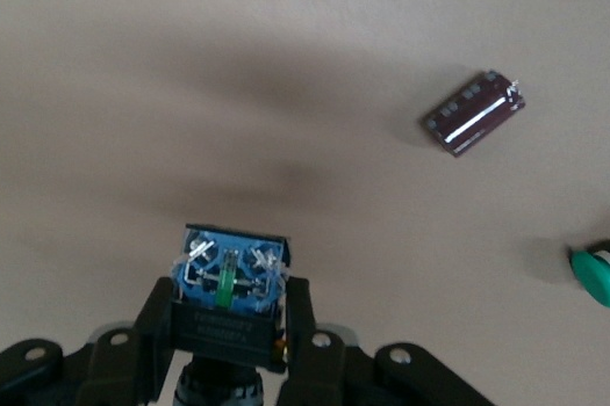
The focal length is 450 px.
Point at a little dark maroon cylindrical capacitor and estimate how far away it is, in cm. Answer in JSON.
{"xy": [474, 111], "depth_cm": 26.6}
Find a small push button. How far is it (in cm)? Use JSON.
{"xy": [229, 294], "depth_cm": 14.2}
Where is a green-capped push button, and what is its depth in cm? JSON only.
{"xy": [600, 278], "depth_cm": 28.5}
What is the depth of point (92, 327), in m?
0.356
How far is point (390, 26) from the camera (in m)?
0.280
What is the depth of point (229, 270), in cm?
14.5
